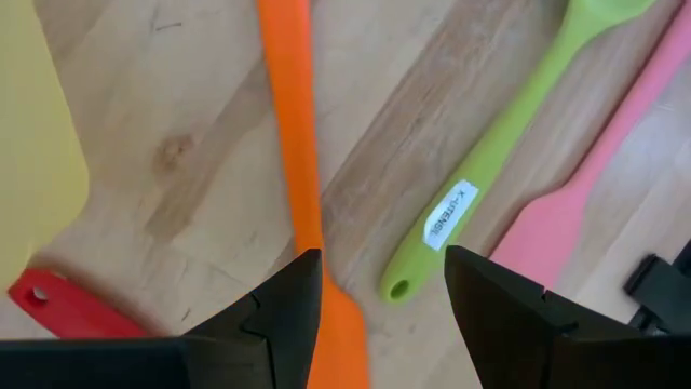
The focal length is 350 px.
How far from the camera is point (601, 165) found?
0.158 meters

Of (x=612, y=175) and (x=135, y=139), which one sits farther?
(x=612, y=175)

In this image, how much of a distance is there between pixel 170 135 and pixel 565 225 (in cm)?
16.7

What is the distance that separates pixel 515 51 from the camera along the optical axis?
0.463ft

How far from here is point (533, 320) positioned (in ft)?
0.207

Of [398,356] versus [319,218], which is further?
[398,356]

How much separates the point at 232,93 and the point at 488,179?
10.1 centimetres

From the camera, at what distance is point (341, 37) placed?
123mm

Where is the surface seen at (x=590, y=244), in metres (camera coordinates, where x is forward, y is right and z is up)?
(0.171, 0.119, -0.023)

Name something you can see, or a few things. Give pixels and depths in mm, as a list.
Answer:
- green spoon [490,153]: 137 mm
- pink spatula [550,230]: 157 mm

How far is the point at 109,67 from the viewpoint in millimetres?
107

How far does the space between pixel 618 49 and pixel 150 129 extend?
194mm

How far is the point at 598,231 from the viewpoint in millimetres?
171

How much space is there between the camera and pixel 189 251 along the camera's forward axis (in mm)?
123

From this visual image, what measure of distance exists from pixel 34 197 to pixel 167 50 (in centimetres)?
6.0

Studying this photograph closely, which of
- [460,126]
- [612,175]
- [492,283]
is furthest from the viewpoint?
[612,175]

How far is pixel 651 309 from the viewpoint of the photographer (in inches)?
7.03

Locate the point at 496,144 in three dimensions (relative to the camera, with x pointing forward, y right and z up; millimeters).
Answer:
(138, 58, 21)
